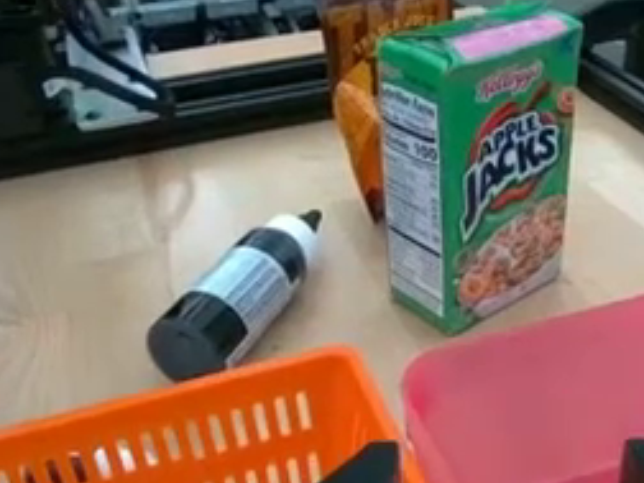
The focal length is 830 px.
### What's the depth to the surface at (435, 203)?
32.3 centimeters

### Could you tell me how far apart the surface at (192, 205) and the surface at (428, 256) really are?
18.3 centimeters

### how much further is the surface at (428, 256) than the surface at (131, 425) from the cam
8.5 centimeters

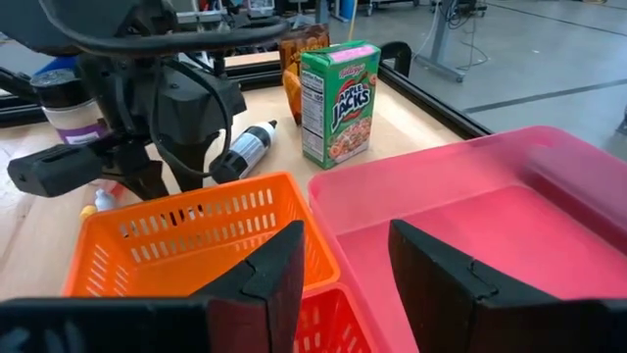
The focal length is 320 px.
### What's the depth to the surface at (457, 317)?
6.4 centimeters

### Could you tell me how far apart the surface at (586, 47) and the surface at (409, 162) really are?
434.1 centimeters

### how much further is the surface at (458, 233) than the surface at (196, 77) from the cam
7.3 centimeters

